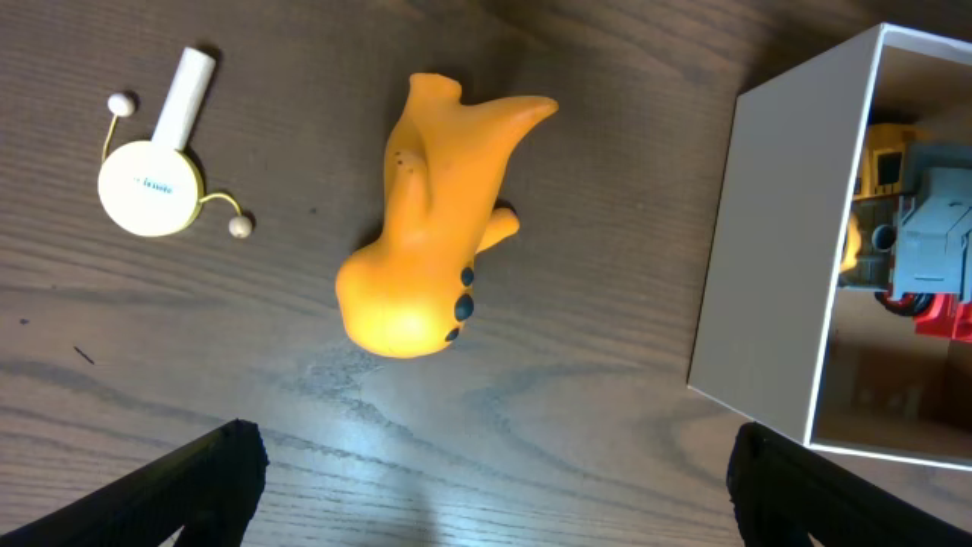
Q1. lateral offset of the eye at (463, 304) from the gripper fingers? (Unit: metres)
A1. left by 0.012 metres

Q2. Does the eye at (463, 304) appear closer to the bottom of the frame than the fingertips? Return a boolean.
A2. false

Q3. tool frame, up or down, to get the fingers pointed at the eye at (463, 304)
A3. down

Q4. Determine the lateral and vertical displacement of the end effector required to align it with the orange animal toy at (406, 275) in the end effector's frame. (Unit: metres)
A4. left by 0.038 metres and down by 0.028 metres

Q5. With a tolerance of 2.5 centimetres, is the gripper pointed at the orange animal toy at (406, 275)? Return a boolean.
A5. false

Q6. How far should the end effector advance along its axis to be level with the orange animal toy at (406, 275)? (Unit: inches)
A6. 5.2 inches

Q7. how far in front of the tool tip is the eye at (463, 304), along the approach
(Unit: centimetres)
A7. 13.4 centimetres

